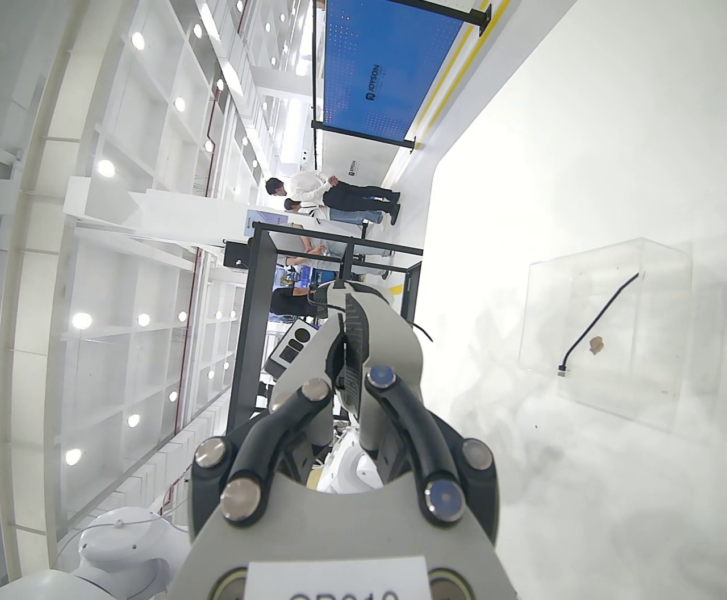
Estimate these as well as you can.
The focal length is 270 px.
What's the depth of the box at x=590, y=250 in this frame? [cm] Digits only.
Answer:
22.1
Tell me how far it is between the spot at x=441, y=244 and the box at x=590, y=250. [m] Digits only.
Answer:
0.311
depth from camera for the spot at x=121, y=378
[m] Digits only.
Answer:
3.282
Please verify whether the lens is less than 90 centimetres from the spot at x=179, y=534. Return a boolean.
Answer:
True
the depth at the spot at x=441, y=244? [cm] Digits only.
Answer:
52.6
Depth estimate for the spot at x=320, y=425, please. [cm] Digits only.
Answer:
7.8
